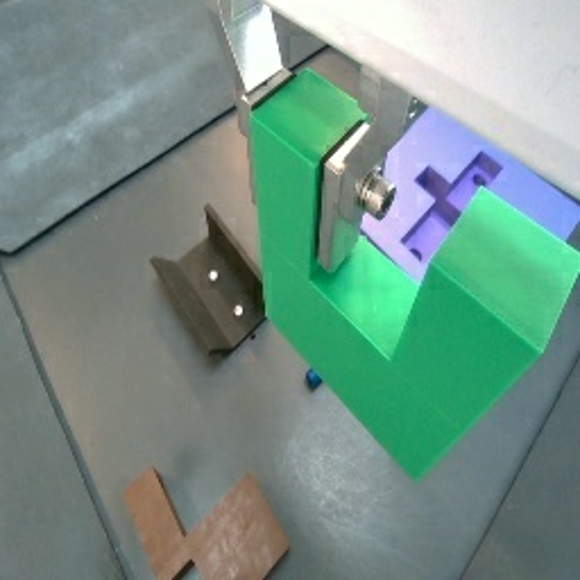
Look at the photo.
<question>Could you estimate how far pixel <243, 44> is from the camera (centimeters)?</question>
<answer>Around 12.0 centimeters</answer>
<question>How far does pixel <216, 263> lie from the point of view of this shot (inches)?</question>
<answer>Around 17.7 inches</answer>
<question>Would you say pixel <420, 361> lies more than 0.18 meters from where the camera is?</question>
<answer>No</answer>
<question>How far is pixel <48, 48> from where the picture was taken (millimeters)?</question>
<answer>Around 457 millimeters</answer>
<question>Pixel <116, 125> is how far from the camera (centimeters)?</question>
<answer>Around 50.4 centimeters</answer>
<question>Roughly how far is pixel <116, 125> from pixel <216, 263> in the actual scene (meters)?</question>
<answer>Around 0.223 meters</answer>
